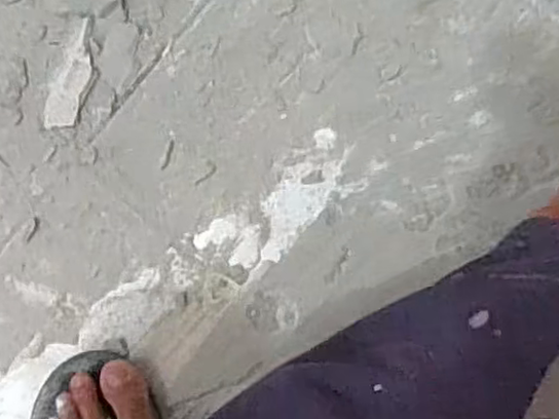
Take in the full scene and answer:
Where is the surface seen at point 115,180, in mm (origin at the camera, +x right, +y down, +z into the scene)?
(-123, -22, 501)

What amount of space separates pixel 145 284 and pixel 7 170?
0.137m

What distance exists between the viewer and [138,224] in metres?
0.504

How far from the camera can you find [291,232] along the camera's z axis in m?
0.498

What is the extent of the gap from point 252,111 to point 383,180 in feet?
0.349

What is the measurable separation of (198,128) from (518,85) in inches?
8.82

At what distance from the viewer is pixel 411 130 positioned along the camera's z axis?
48.9 cm

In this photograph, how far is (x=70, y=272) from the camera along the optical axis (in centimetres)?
50.6

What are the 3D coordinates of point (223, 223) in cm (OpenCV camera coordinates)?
(-4.2, 1.0, 50.1)

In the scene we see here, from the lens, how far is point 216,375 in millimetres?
502

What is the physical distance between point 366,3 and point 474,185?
14.8 cm

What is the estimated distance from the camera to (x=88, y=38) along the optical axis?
49.2cm

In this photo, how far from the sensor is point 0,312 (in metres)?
0.514

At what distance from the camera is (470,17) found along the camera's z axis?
0.480 m

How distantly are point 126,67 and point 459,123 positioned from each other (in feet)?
0.793

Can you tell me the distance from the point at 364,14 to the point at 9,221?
304 mm

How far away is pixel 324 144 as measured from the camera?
1.617 ft

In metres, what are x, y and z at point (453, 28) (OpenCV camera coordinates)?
(0.119, -0.125, 0.482)
